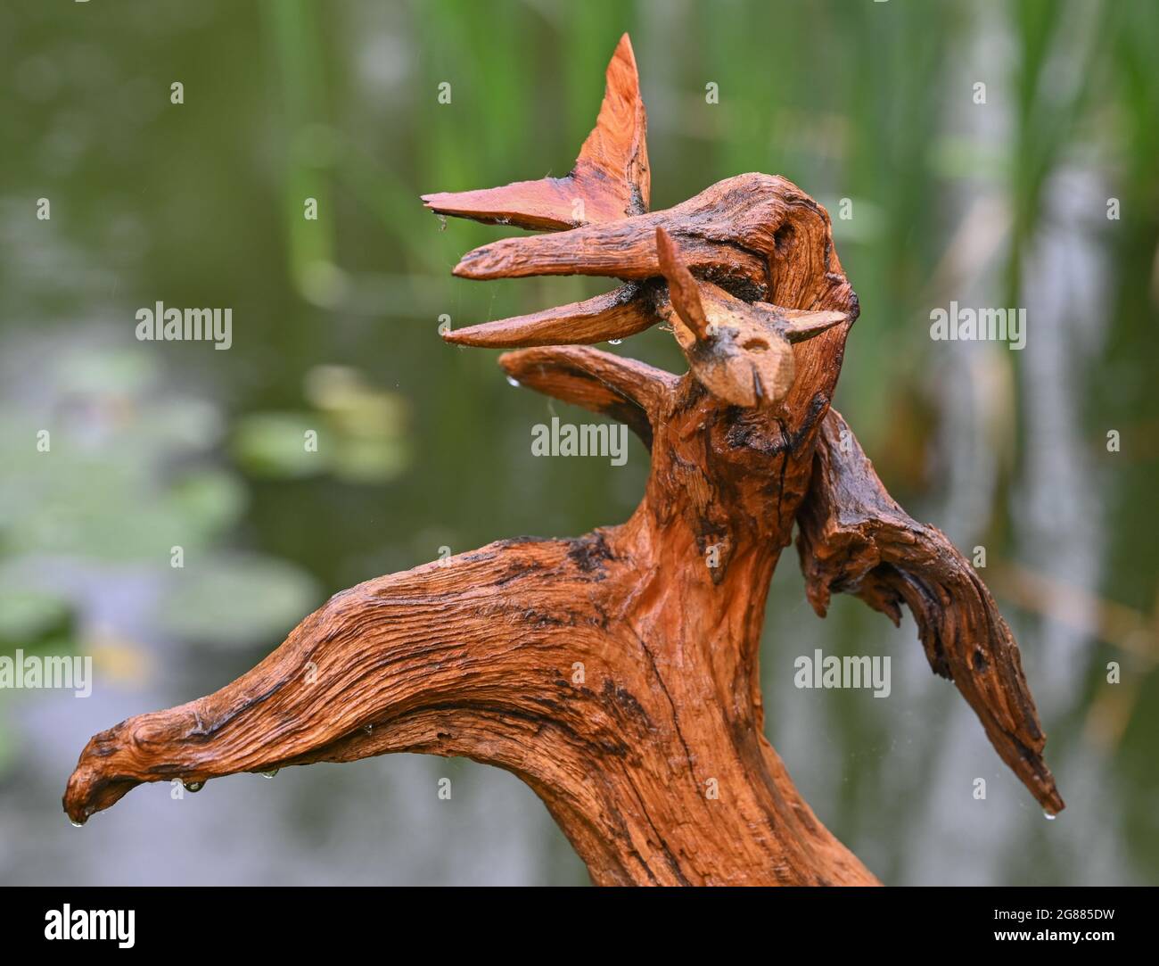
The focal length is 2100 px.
**What depth does the camera see the driftwood at?
A: 431.9 centimeters
B: 231.2 centimeters
C: 123.8 centimeters
D: 66.3 centimeters**
D

**Depth estimate for the point at x=337, y=645, please.
A: 64.1 centimeters
B: 257.9 centimeters
C: 128.6 centimeters**
A

**distance camera the point at x=497, y=722
A: 149.7 centimeters
B: 44.1 centimeters
C: 99.6 centimeters
D: 66.3 centimeters**
D

